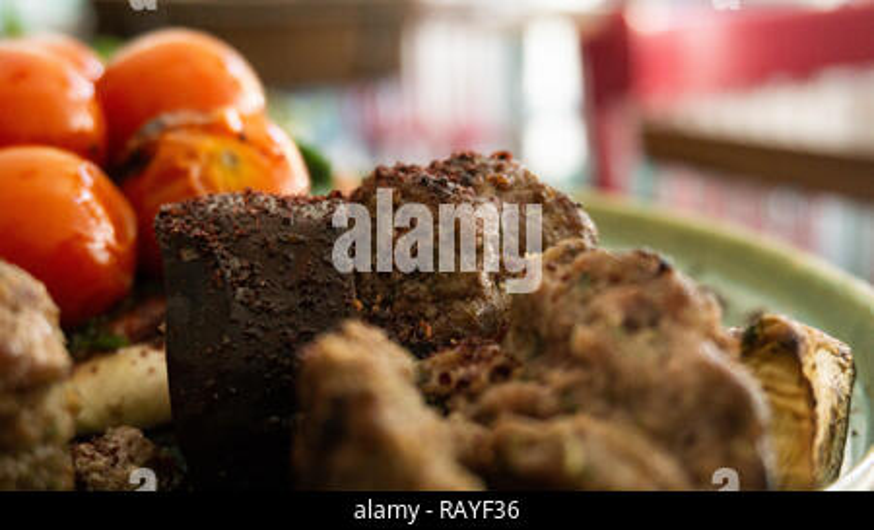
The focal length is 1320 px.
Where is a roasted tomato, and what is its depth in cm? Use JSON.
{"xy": [204, 164], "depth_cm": 26.2}
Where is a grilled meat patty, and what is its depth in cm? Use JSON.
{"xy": [634, 362], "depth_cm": 16.2}
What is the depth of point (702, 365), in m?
0.159
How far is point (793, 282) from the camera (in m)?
0.295
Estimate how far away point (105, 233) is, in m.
0.252
